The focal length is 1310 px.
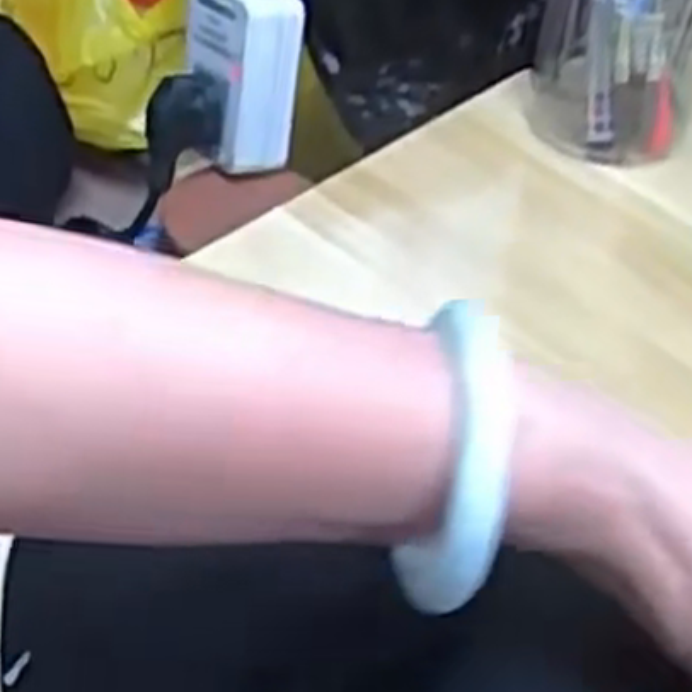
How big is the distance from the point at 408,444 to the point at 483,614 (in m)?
0.088

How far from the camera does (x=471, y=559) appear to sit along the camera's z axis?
284 millimetres

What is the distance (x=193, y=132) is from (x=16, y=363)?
44.4 cm

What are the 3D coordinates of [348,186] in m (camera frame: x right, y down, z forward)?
(0.001, -0.074, 0.645)

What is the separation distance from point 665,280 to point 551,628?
0.317 metres

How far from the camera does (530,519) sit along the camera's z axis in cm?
28.2

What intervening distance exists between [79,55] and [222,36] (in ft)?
0.707

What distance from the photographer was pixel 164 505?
0.288 meters

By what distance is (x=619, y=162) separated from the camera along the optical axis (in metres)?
0.675

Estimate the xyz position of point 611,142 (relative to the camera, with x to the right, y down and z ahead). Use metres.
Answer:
(0.129, -0.097, 0.670)

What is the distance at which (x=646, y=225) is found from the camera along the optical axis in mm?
642

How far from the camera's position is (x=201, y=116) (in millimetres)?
692

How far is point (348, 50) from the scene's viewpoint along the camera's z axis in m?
0.730

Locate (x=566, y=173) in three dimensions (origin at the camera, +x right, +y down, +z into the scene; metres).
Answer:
(0.108, -0.082, 0.667)

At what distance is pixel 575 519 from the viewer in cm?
28.0

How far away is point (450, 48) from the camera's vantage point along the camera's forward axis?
0.722 meters
